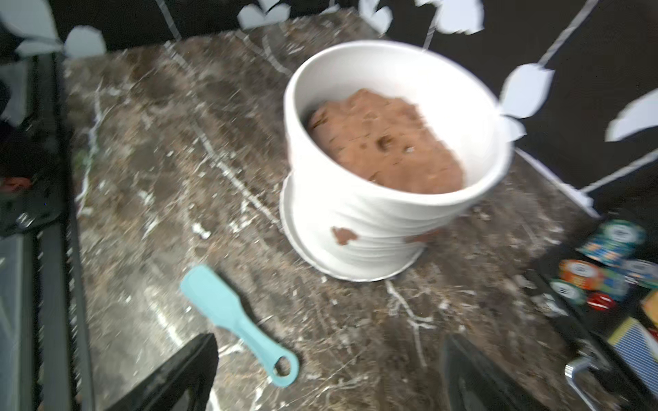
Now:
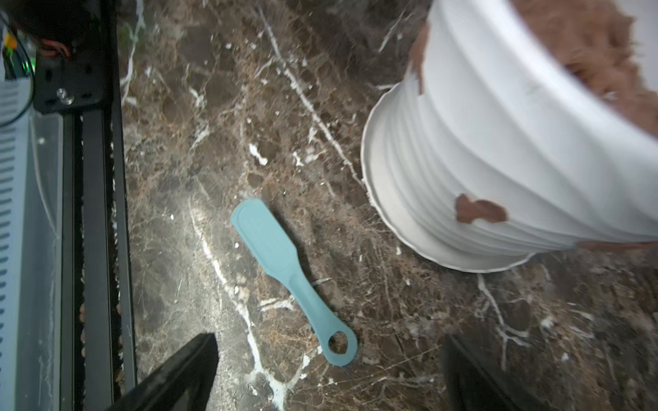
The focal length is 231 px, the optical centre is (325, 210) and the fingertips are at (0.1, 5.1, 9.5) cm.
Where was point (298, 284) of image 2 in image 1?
[244, 327]
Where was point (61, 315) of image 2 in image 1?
out of view
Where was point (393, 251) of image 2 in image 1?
[320, 280]
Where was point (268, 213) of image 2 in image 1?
[212, 275]
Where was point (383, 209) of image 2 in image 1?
[305, 249]
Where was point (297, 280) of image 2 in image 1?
[243, 324]
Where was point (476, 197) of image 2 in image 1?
[337, 227]
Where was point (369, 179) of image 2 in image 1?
[292, 230]
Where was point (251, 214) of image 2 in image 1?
[198, 280]
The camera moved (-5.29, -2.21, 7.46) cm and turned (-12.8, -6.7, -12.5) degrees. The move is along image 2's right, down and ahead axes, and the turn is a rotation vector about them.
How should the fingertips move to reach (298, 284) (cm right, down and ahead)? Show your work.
Same point in image 1: (244, 327)
Lens distortion: small
With the camera's turn undone = (244, 327) rotated by (12.8, 6.7, 12.5) degrees = (262, 250)
Shift in x = 262 − 298 = -36 px
Pixels from centre = 262 − 325 = -63 px
Depth = (focal length × move right − pixels from centre × move ahead) / shift = (231 × (-5.29) − (-63) × 7.46) / (-36) = (-1221.99 − (-469.98)) / (-36) = -752.01 / (-36) = 20.9 cm
Right of the camera ≈ -2.4 cm
Down from the camera ≈ 6.2 cm
Offset = (right, down, depth) − fingertips = (-2.4, 6.2, 20.9) − (0.1, 5.1, 9.5) = (-2.5, 1.1, 11.4) cm
Between the fingers? no
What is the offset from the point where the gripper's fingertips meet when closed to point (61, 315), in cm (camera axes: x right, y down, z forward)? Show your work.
Same point in image 1: out of view, so can't triangulate
Depth by eye ≈ 20.7 cm
Right of the camera ≈ -23.9 cm
Down from the camera ≈ 8.8 cm
Offset = (right, down, depth) − fingertips = (-23.9, 8.8, 20.7) − (0.1, 5.1, 9.5) = (-24.0, 3.7, 11.2) cm
Between the fingers? no
